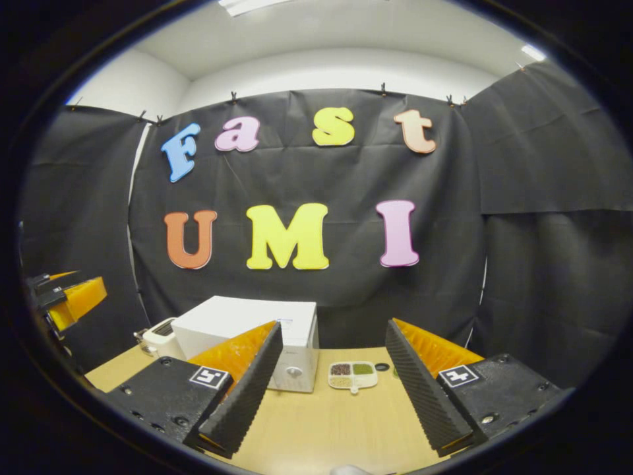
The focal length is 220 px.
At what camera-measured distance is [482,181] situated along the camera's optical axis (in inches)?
29.39

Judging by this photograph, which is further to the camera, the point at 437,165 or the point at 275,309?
the point at 437,165

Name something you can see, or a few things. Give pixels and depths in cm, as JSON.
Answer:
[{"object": "small dark disc", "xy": [382, 367], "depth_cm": 56.9}, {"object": "food tray", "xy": [352, 375], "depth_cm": 53.6}]

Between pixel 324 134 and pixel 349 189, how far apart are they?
1.109 feet

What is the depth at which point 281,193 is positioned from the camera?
90.6 centimetres

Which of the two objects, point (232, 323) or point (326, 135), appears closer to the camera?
point (232, 323)

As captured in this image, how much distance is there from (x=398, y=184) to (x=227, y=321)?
878mm

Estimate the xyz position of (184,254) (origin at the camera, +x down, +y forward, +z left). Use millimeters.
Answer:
(86, 861, 630)

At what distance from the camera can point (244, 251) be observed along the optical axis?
912mm

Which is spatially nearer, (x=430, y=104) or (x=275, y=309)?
(x=275, y=309)

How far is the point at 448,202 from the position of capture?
2.632 feet

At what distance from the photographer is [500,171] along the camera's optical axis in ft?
1.999

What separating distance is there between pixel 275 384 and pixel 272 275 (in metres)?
0.522

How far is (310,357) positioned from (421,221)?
721mm

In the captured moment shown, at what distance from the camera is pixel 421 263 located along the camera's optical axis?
2.658ft

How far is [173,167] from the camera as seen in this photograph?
844 millimetres

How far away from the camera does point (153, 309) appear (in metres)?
0.775

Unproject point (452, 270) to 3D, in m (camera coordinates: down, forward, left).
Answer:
(0.161, 0.782, -0.598)
